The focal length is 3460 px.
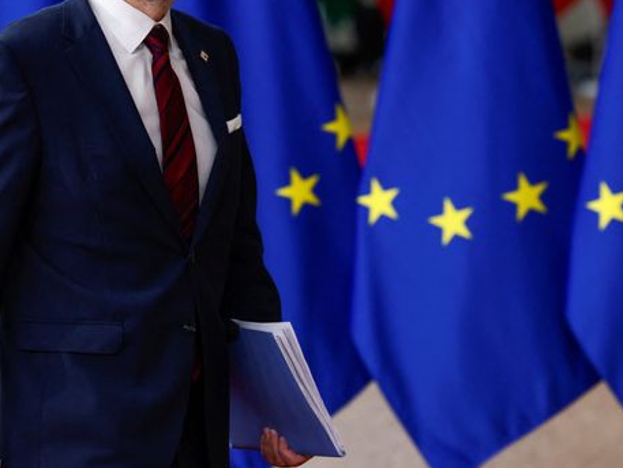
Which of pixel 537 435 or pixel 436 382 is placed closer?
pixel 436 382

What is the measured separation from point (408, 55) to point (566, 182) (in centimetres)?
44

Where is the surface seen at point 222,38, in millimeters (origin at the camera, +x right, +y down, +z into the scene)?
(-138, -304, 5382)

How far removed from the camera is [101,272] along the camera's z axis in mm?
4752

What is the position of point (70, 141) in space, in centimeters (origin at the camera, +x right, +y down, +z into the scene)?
(-33, -13, 471)

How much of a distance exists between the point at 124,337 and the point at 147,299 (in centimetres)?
6

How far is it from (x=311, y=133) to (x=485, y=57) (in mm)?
438

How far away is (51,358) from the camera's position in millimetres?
4760

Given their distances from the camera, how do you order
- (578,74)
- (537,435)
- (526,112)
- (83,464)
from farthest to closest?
(578,74) > (537,435) > (526,112) > (83,464)

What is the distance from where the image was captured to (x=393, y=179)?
24.8 feet

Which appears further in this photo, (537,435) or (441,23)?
(537,435)

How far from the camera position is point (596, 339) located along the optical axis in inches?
291

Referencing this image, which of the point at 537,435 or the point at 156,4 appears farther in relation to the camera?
the point at 537,435

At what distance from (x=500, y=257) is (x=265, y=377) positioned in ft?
7.82

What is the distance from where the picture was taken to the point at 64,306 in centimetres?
474

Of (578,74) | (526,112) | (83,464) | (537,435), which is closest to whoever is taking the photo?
(83,464)

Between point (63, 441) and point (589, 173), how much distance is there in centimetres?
279

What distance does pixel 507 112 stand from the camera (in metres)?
7.46

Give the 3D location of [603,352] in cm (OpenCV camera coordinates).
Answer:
(62, 25, 740)

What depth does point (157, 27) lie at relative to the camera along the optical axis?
4927 millimetres

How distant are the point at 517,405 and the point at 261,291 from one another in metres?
2.30

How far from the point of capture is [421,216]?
7.57m

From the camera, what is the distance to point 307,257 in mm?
7596
